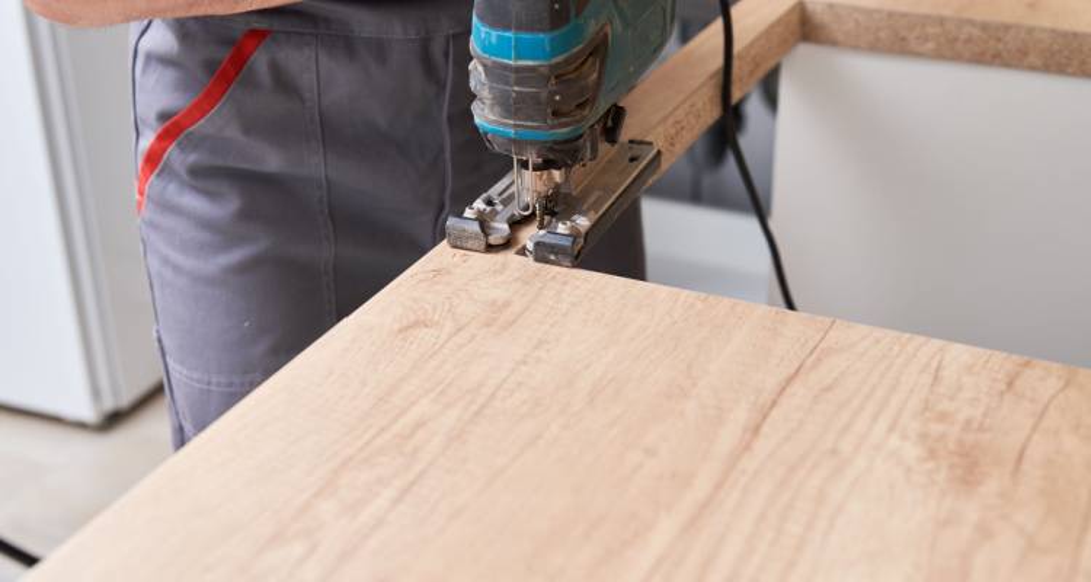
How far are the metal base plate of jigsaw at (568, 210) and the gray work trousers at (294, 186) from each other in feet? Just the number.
0.8
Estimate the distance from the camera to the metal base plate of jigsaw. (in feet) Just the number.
4.0
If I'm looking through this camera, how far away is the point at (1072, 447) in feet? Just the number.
3.4
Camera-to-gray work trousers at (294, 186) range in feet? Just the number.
4.6
